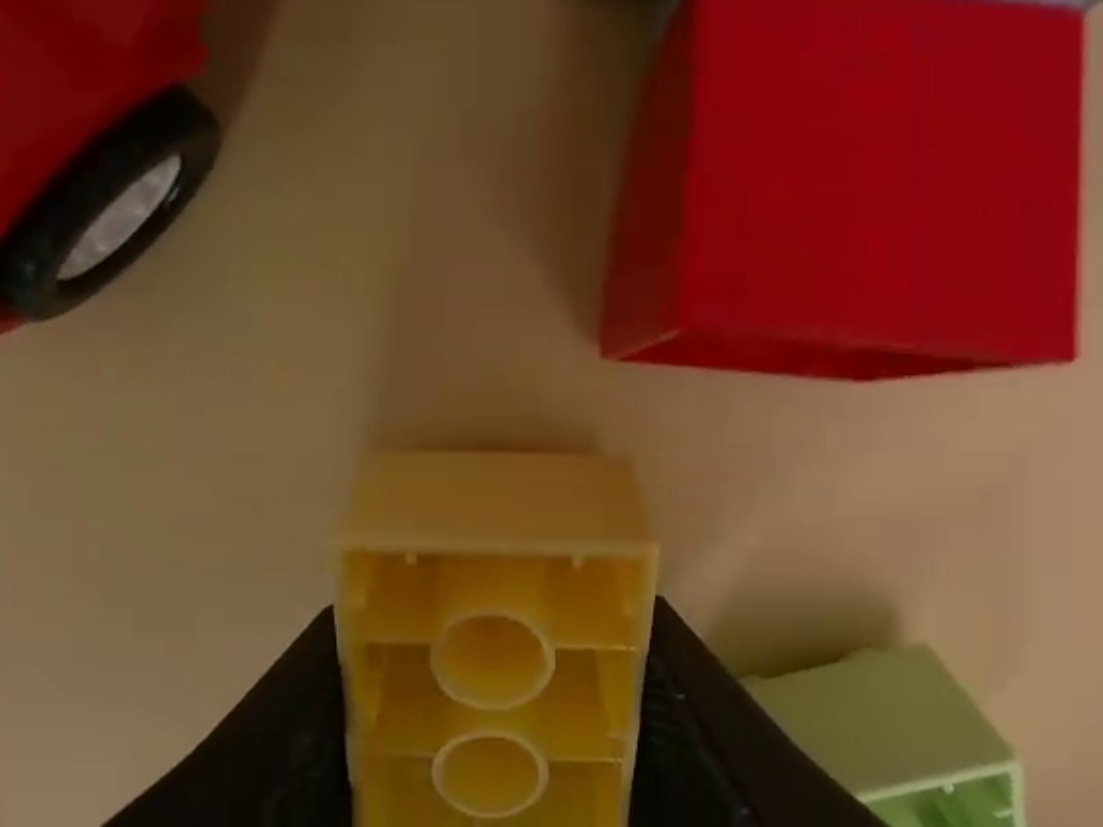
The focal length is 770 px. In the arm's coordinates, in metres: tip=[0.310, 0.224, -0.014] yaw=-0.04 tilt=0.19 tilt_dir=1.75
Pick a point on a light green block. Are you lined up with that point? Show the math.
Light green block: pixel (888, 732)
Spot straight below the gripper: (498, 642)
Offset right in the image ≈ 0.046 m
Offset up in the image ≈ -0.007 m
Image right, in the arm's axes = (cos(yaw), sin(yaw)) = (cos(-0.04), sin(-0.04)) = (0.999, -0.040)
Image up, in the arm's axes = (-sin(yaw), cos(yaw)) = (0.040, 0.999)
Move = offset right × image right + offset up × image up = 0.046 × (0.999, -0.040) + (-0.007) × (0.040, 0.999) = (0.046, -0.009) m
Target = tip + move = (0.310, 0.224) + (0.046, -0.009) = (0.356, 0.215) m
Length of the move = √(0.046² + (-0.009)²) = 0.047 m
Lined up (within 0.02 m)? 0.047 ≥ 0.02, so no
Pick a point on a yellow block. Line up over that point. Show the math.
Yellow block: pixel (497, 505)
Spot straight below the gripper: (498, 642)
Offset right in the image ≈ 0.000 m
Offset up in the image ≈ 0.024 m
Image right, in the arm's axes = (cos(yaw), sin(yaw)) = (cos(-0.04), sin(-0.04)) = (0.999, -0.040)
Image up, in the arm's axes = (-sin(yaw), cos(yaw)) = (0.040, 0.999)
Move = offset right × image right + offset up × image up = 0.000 × (0.999, -0.040) + 0.024 × (0.040, 0.999) = (0.001, 0.024) m
Target = tip + move = (0.310, 0.224) + (0.001, 0.024) = (0.311, 0.248) m
Length of the move = √(0.001² + 0.024²) = 0.024 m
Lined up to begin with (within 0.02 m)? 0.024 ≥ 0.02, so no
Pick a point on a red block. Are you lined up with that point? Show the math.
Red block: pixel (869, 173)
Spot straight below the gripper: (498, 642)
Offset right in the image ≈ 0.031 m
Offset up in the image ≈ 0.057 m
Image right, in the arm's axes = (cos(yaw), sin(yaw)) = (cos(-0.04), sin(-0.04)) = (0.999, -0.040)
Image up, in the arm's axes = (-sin(yaw), cos(yaw)) = (0.040, 0.999)
Move = offset right × image right + offset up × image up = 0.031 × (0.999, -0.040) + 0.057 × (0.040, 0.999) = (0.033, 0.056) m
Target = tip + move = (0.310, 0.224) + (0.033, 0.056) = (0.343, 0.280) m
Length of the move = √(0.033² + 0.056²) = 0.065 m
Lined up (within 0.02 m)? 0.065 ≥ 0.02, so no
